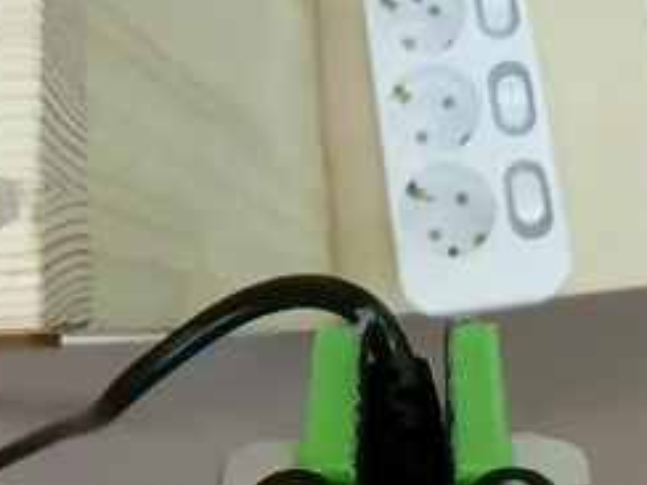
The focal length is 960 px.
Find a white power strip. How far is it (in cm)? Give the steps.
Position in the image: (457, 83)
Opposite edges: (381, 115), (541, 92)
Span in the image = √((541 − 381)² + (115 − 92)²) = 162 px
True span ≈ 6.7 cm
Depth = focal length × true span ÷ span in the image = 960 × 6.7 ÷ 162 = 39.7 cm
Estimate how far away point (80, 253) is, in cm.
14.9
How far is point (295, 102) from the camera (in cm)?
36.3
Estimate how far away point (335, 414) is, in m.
0.121
